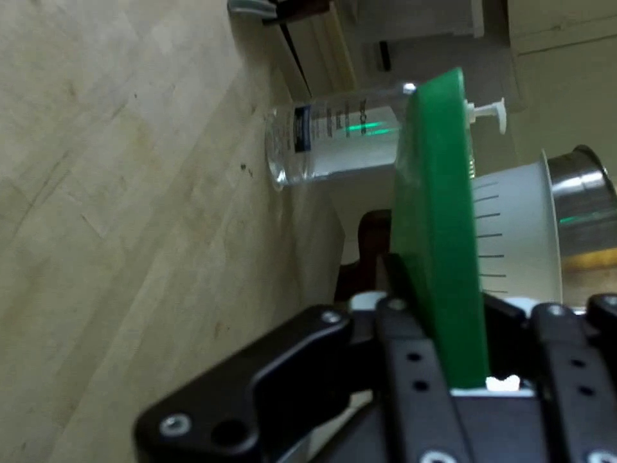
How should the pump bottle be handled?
Hold it by its body and avoid pressing the pump.

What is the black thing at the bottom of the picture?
A robotic gripper

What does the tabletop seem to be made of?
Wood

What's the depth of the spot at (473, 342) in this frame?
10.5cm.

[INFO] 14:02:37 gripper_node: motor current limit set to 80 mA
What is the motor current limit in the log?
80 mA

